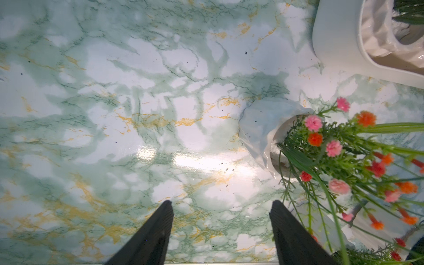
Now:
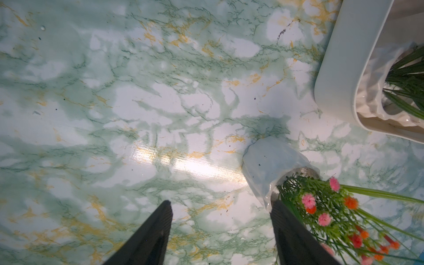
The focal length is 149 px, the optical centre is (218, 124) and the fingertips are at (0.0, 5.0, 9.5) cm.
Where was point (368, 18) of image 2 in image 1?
out of view
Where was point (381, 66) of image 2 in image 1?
out of view
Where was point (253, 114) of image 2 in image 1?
[245, 71]
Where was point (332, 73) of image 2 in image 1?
[330, 9]
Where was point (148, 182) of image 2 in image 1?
[136, 156]
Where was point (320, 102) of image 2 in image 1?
[320, 51]
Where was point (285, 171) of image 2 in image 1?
[284, 118]
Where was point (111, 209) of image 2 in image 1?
[98, 188]
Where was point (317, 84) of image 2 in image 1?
[314, 32]
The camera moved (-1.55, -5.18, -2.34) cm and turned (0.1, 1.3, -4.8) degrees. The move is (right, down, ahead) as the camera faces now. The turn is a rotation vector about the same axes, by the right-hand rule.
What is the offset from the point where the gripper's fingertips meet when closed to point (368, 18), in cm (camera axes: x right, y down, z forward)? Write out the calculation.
In image 1: out of view, so can't triangulate
Depth ~ 16.9 cm
Right of the camera ~ 17.1 cm
Down from the camera ~ -11.4 cm
From the fingertips = (right, down, depth) - fingertips = (17.1, -11.4, 16.9) - (0.0, 5.0, 9.5) = (17.1, -16.4, 7.4) cm
Between the fingers? no
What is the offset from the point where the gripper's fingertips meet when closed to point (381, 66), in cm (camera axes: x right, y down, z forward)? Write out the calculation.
In image 1: out of view, so can't triangulate
Depth ~ 16.5 cm
Right of the camera ~ 18.1 cm
Down from the camera ~ -6.1 cm
From the fingertips = (right, down, depth) - fingertips = (18.1, -6.1, 16.5) - (0.0, 5.0, 9.5) = (18.1, -11.1, 7.0) cm
Between the fingers? no
